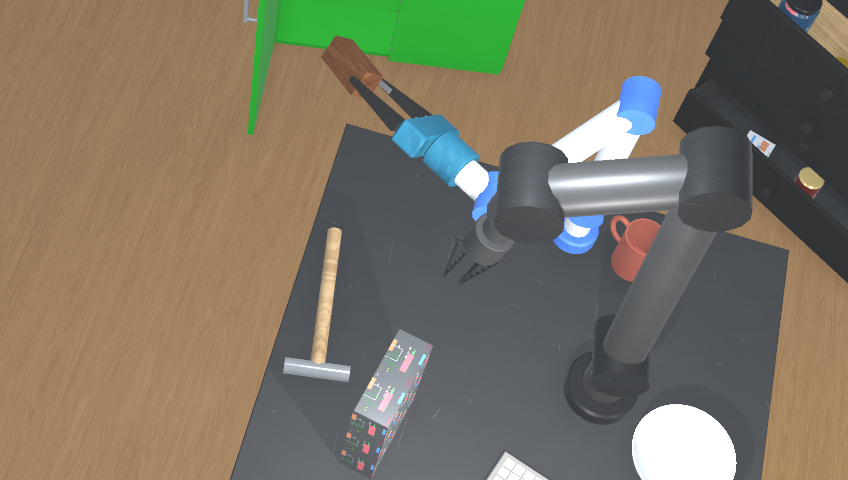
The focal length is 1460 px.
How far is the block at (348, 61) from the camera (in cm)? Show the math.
Physical size ≈ 11.2 cm
Edges: (331, 41), (372, 91)
Apparent size = √((372 − 331)² + (91 − 41)²) = 65 px
Depth = focal length × physical size ÷ apparent size = 1460 × 11.2 ÷ 65 = 251.6 cm
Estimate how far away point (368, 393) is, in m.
2.212
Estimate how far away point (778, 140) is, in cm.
382.5
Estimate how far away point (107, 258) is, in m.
3.397
